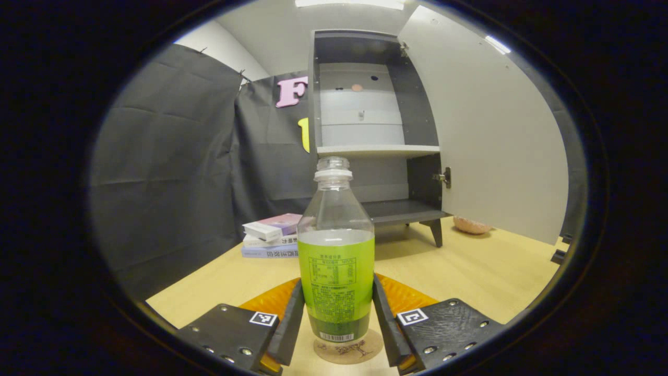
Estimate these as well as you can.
Which one is less deep in the scene, pixel (267, 149) or pixel (214, 263)? pixel (214, 263)
please estimate depth for pixel (268, 208) 101.5 centimetres
Between pixel (384, 101) and pixel (204, 143), how much farther out is the latter? 11.5 centimetres
